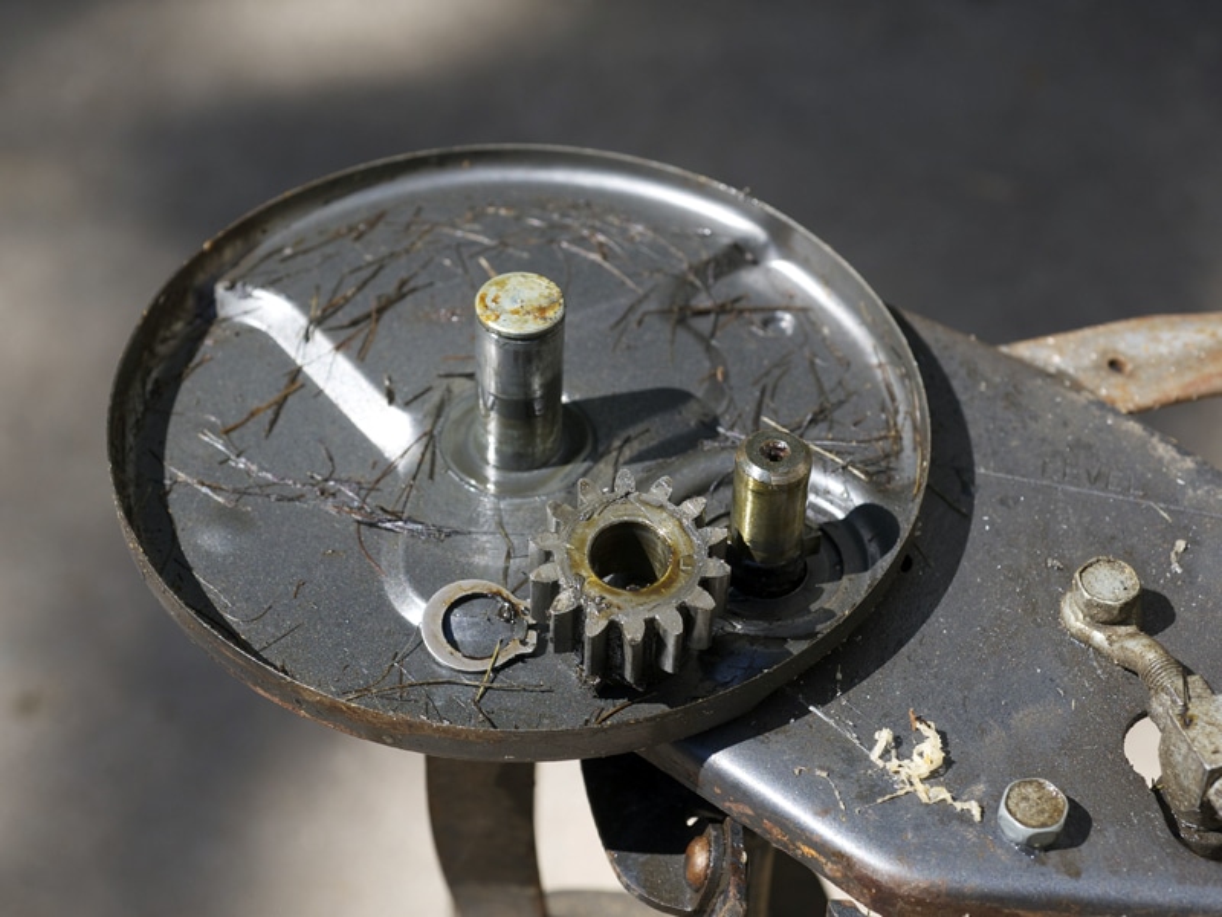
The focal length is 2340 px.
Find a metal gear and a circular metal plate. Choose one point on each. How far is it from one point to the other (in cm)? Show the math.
Metal gear: pixel (628, 580), depth ~ 38.1 cm
Circular metal plate: pixel (391, 483), depth ~ 40.0 cm
Difference in the image plane ~ 4.3 cm
Depth difference = 40.0 - 38.1 = 1.9 cm
Straight-line distance = sqrt(difference in the image plane**2 + depth difference**2) = sqrt(4.3**2 + 1.9**2) = 4.7 cm
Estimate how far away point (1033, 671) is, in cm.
37.8
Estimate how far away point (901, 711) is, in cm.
37.3
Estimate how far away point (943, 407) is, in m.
0.42
